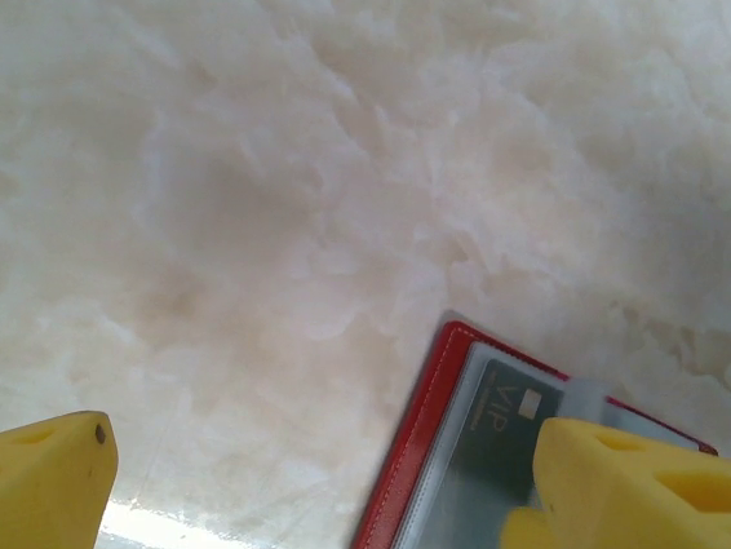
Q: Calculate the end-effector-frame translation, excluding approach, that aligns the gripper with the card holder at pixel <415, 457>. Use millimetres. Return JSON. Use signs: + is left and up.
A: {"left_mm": -35, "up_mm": -87}
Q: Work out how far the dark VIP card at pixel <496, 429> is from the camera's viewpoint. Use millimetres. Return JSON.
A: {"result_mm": 203}
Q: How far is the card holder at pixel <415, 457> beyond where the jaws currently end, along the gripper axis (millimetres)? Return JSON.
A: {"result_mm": 75}
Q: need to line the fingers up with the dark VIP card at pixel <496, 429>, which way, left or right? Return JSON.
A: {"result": "right"}
